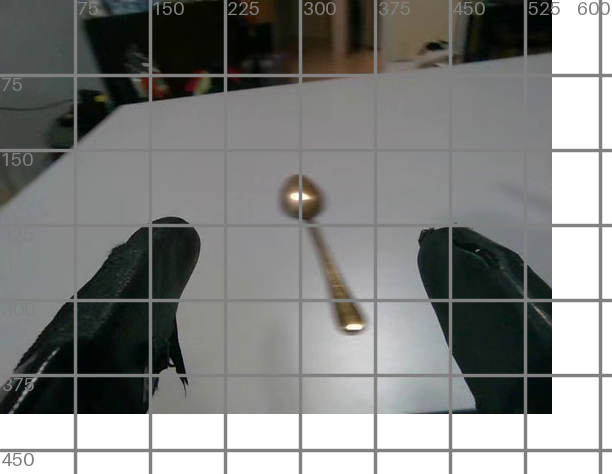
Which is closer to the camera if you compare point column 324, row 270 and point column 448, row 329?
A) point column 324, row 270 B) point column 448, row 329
B)
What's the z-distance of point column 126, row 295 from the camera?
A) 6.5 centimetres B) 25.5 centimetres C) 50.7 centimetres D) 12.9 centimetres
A)
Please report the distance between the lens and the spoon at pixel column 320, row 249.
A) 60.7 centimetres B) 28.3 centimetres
B)
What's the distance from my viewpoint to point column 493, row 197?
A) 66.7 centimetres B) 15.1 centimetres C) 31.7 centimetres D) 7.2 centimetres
C)
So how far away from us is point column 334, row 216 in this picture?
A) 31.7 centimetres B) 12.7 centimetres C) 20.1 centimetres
A)
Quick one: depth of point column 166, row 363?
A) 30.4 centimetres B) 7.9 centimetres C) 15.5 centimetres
B)
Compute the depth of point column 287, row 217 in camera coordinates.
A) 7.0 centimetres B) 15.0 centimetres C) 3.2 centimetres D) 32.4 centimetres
D)
